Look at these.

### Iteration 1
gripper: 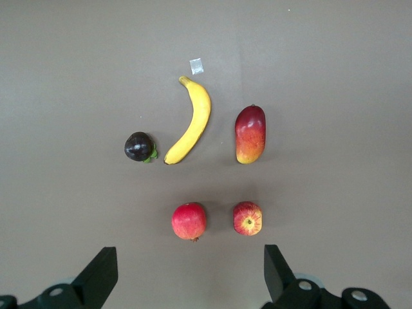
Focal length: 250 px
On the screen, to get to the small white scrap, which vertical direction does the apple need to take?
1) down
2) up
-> 2)
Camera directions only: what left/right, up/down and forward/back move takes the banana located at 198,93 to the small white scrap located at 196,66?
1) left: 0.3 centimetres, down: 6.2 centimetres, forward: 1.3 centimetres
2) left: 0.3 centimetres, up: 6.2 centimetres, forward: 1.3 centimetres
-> 2)
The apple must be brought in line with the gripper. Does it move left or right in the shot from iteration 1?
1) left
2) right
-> 1)
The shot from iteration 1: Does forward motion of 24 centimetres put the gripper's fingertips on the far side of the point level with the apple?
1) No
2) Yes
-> 1)

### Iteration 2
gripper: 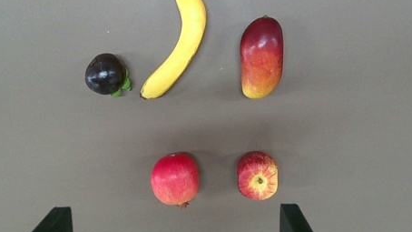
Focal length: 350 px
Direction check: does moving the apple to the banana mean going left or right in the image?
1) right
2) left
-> 2)
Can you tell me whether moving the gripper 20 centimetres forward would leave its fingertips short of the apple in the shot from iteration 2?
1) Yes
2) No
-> 1)
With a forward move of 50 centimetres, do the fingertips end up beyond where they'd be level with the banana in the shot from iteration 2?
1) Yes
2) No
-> 1)
